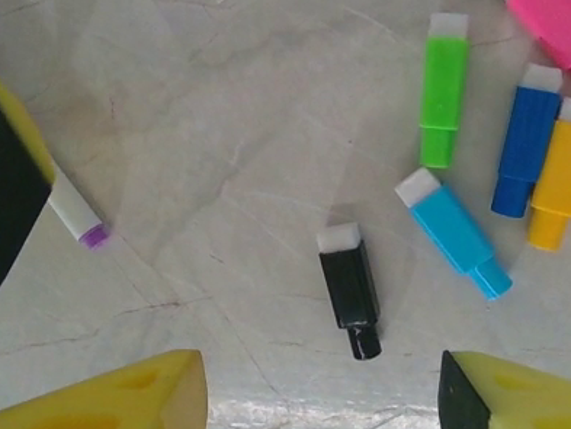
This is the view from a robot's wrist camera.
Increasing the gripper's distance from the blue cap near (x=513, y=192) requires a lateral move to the left.
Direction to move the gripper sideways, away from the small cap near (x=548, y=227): left.
